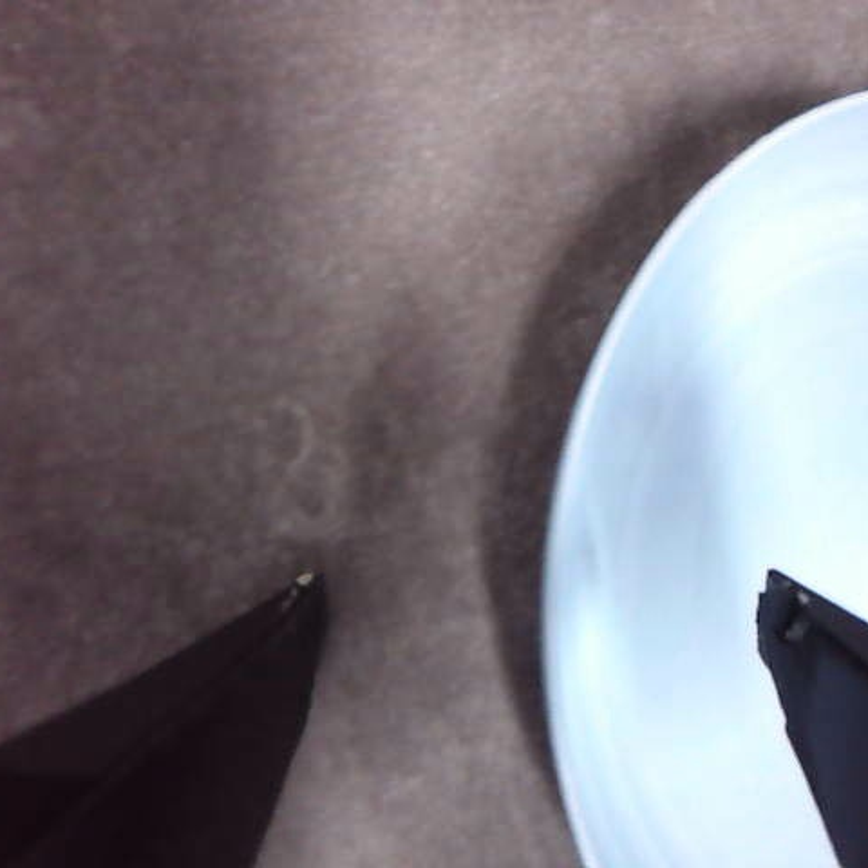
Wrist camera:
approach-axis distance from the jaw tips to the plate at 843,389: 5.5 centimetres
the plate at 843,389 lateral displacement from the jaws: Right 6.5 centimetres
